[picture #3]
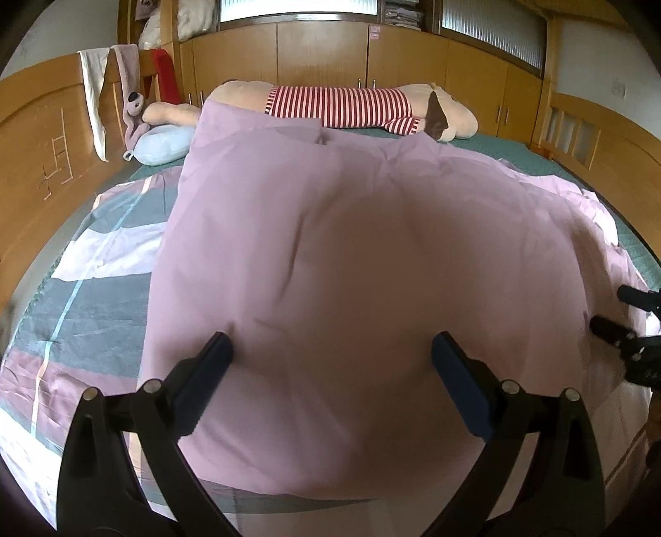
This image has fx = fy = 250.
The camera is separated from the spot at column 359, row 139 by 0.231m.
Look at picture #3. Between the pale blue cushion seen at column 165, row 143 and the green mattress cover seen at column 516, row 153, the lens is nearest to the pale blue cushion.
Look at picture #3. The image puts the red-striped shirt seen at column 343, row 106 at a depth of 0.743m.
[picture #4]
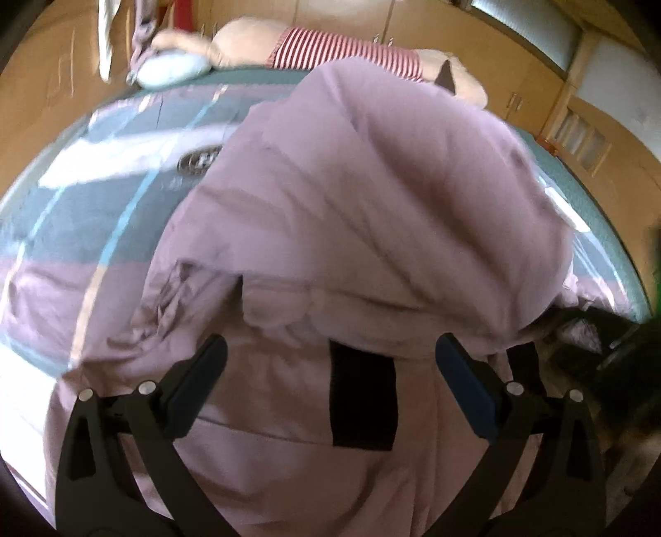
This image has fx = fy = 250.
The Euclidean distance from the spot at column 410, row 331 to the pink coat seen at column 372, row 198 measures 0.083m.
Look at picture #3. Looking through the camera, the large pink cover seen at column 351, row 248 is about 0.134m away.
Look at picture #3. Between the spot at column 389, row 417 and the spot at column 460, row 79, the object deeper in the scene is the spot at column 460, row 79.
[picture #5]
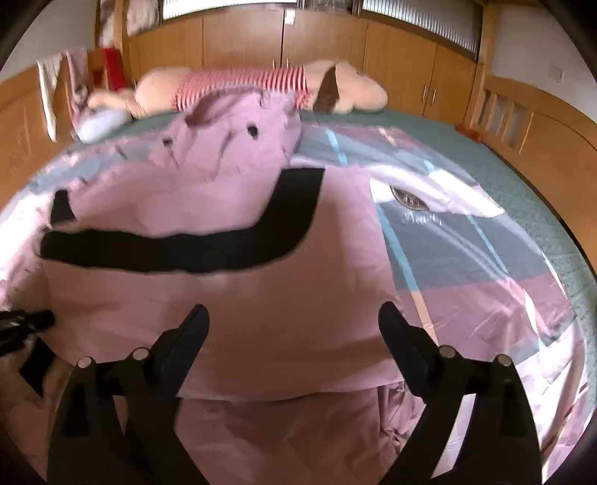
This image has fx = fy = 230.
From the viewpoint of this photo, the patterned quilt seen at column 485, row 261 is 0.240m away.
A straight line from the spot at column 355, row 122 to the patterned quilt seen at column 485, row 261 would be 0.565m long.
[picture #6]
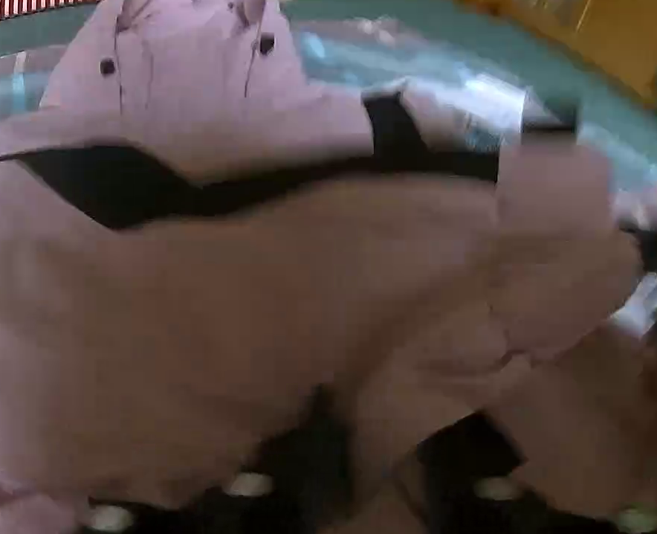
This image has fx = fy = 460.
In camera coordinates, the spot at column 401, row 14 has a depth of 0.911m.
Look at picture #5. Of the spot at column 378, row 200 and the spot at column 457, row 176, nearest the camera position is the spot at column 378, row 200.
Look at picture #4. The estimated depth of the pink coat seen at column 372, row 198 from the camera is 0.140m.
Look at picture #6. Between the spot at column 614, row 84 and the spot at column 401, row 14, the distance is 0.632m.
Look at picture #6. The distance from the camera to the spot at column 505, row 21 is 1.212m.
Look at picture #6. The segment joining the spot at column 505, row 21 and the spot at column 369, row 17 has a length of 0.665m.
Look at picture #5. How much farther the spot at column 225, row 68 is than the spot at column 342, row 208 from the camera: 0.583m.
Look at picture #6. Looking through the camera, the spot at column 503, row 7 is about 1.269m away.
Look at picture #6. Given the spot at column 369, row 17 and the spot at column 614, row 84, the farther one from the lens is the spot at column 614, row 84.
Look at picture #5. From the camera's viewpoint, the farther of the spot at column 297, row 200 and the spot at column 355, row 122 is the spot at column 355, row 122.
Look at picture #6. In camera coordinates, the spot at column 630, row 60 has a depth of 0.938m.
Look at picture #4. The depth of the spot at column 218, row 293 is 0.141m.
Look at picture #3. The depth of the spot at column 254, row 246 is 0.127m.
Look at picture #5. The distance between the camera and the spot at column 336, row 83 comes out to 0.637m.
